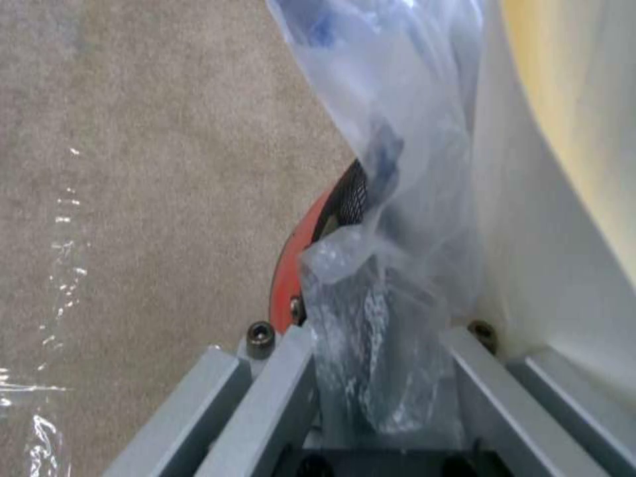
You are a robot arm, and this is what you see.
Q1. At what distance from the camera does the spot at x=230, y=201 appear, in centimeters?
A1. 50.8

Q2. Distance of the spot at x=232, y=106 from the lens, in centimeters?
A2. 57.3

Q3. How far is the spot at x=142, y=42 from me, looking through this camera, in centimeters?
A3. 55.2

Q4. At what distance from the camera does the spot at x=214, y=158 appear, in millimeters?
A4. 524

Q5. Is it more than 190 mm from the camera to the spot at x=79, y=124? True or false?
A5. True

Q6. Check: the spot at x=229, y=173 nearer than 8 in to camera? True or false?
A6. False

